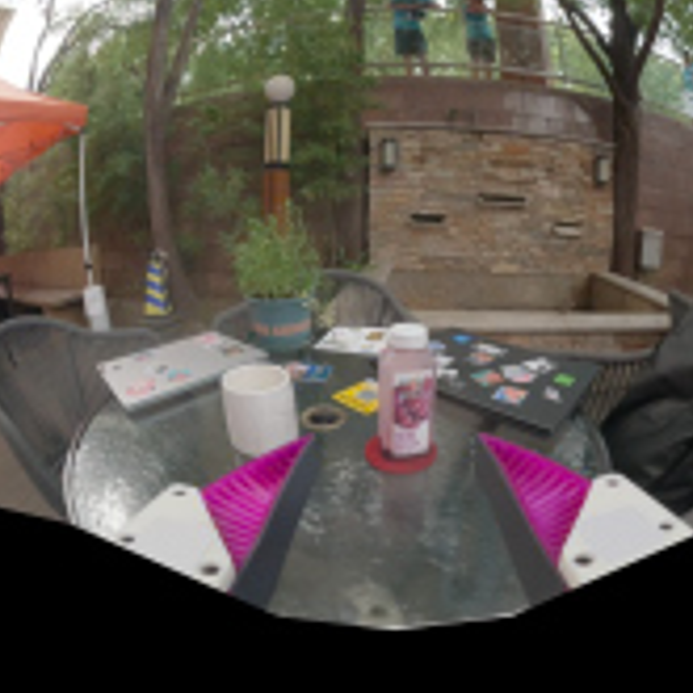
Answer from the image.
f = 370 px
Prompt: depth from camera for the red coaster seen at (x=409, y=455)
Measure in centimetres. Leave out the unit.
Response: 43

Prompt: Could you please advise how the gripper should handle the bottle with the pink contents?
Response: Grip its sides gently, keeping it upright.

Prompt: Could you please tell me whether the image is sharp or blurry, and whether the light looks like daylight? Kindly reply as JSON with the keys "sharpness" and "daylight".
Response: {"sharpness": "blurry", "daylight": true}

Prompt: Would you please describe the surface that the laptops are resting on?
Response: They are resting on a round, glass-topped table.

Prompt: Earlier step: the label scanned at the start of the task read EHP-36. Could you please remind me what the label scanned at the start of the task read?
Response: The label scanned at the start of the task read EHP-36.

